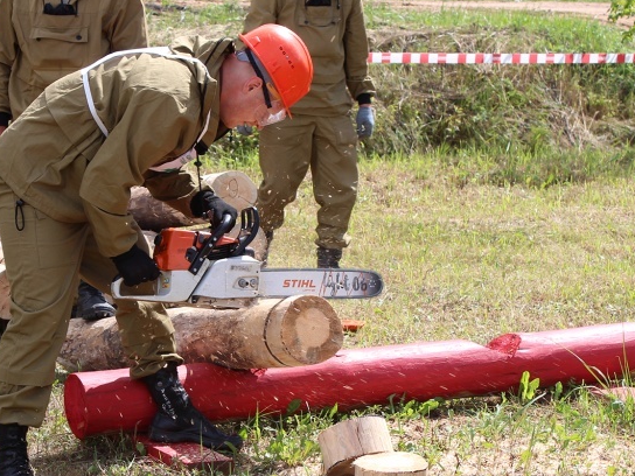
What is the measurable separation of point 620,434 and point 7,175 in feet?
9.81

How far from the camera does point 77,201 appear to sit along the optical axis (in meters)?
4.54

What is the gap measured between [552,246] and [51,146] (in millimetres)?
6086

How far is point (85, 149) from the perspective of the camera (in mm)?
4458

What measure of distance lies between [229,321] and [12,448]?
3.91 ft

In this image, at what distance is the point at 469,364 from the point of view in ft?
19.2

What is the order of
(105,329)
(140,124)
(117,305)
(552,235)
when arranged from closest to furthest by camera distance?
(140,124), (117,305), (105,329), (552,235)

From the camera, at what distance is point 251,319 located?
5.20 meters

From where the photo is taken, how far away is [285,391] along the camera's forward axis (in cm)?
551

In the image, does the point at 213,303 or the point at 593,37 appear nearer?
the point at 213,303

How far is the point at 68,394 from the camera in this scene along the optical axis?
516 cm

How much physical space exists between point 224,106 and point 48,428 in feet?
5.97

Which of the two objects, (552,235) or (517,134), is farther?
(517,134)

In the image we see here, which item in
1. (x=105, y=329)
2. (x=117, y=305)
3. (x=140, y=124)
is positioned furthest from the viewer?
(x=105, y=329)

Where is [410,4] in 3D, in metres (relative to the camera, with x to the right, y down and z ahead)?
(1.37, -3.49, 18.61)

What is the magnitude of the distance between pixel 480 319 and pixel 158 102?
386 cm

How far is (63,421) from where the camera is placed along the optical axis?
5.47 metres

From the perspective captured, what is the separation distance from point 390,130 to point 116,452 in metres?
8.86

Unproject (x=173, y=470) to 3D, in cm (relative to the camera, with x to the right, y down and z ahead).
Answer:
(-59, 95, 495)

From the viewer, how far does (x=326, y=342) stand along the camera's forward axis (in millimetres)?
5291

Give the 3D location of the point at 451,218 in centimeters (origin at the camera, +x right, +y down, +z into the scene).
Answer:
(118, -17, 1103)

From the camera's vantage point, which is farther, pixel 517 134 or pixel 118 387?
pixel 517 134

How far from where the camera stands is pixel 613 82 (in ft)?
49.9
